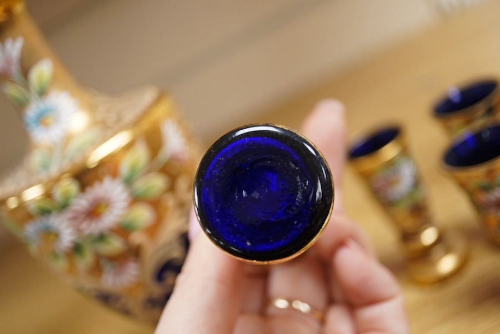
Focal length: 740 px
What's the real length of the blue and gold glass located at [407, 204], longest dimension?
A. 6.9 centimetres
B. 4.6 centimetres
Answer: A
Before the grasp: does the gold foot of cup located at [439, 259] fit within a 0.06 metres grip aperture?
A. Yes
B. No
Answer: A
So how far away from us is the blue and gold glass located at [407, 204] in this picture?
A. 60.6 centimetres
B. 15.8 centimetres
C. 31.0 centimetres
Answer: C
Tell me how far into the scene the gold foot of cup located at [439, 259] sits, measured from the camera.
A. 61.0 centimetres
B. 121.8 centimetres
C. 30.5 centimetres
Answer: C
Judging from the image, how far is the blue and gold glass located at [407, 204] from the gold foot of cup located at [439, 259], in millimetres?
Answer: 26 millimetres
